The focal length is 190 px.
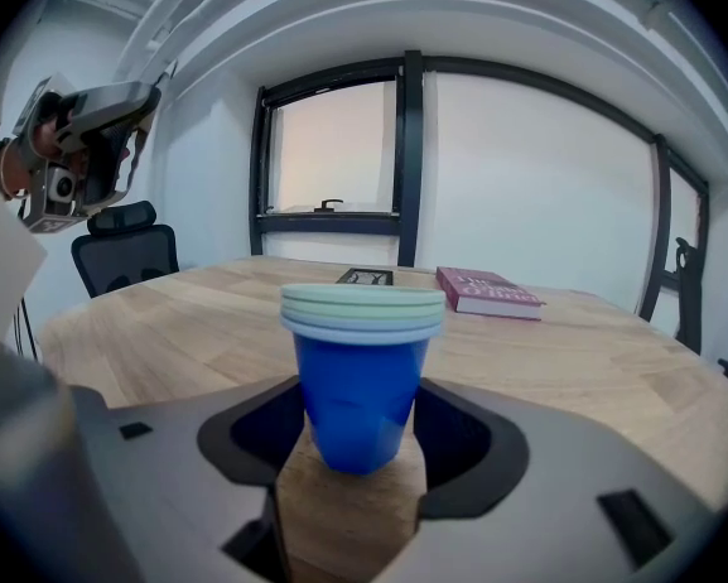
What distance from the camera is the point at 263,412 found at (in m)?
0.068

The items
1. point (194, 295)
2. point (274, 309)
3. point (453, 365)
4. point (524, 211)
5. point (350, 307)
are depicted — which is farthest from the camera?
point (524, 211)

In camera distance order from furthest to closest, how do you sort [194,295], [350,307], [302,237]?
[302,237] > [194,295] > [350,307]

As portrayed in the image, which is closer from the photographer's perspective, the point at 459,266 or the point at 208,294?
the point at 208,294

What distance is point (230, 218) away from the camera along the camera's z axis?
0.866 metres

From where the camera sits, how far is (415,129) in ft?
2.084

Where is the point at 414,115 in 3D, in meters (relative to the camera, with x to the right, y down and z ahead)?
(0.220, -0.750, 0.614)

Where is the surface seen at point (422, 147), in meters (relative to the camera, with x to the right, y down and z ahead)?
(0.246, -0.603, 0.657)

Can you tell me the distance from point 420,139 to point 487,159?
13.05 inches

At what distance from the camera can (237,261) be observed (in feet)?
2.063

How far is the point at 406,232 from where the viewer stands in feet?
2.586

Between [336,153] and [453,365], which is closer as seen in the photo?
[453,365]

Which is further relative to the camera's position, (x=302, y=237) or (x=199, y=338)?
(x=302, y=237)

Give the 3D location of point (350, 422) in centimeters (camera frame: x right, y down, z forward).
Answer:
(-0.6, 6.3, 8.1)

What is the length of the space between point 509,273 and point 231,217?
1.474 metres

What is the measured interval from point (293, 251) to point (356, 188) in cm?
50.9

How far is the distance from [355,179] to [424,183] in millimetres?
345

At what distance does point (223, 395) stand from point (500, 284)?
446mm

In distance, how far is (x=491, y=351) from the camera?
0.186 metres

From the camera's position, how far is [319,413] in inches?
3.41

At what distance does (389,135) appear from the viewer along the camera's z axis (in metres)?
0.753

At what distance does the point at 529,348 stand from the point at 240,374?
0.311 m

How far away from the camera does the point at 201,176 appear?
2.356 feet
